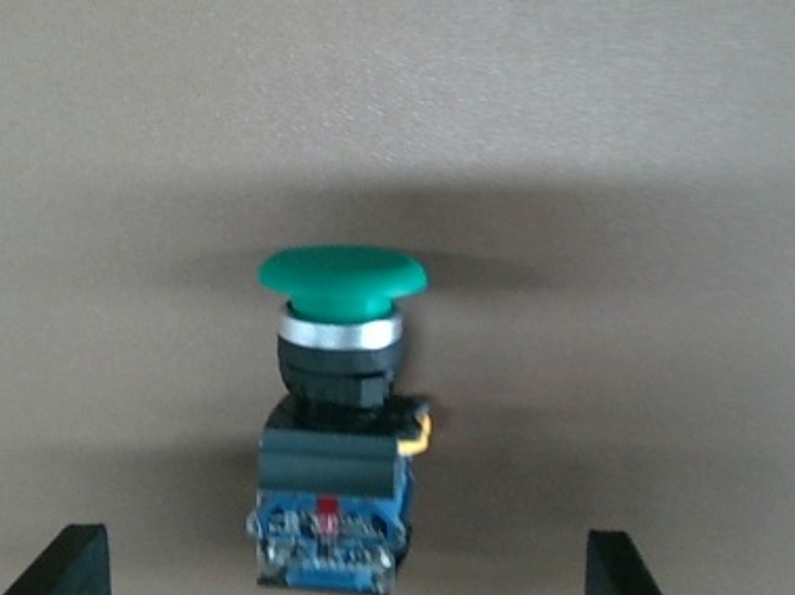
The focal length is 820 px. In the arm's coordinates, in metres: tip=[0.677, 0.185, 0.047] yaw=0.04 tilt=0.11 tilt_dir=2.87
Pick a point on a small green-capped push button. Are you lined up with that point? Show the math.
Small green-capped push button: pixel (345, 284)
Going straight down, the gripper lands at: (371, 509)
Gap right in the image ~ -0.003 m
Gap up in the image ~ 0.052 m
Image right, in the arm's axes = (cos(yaw), sin(yaw)) = (cos(0.04), sin(0.04)) = (0.999, 0.040)
Image up, in the arm's axes = (-sin(yaw), cos(yaw)) = (-0.040, 0.999)
Move = gap right * image right + gap up * image up = -0.003 * (0.999, 0.040) + 0.052 * (-0.040, 0.999) = (-0.005, 0.052) m
New position = tip + move = (0.677, 0.185) + (-0.005, 0.052) = (0.672, 0.237) m
Length of the move = sqrt((-0.005)**2 + 0.052**2) = 0.052 m
Lined up (within 0.02 m)? 0.052 >= 0.02, so no
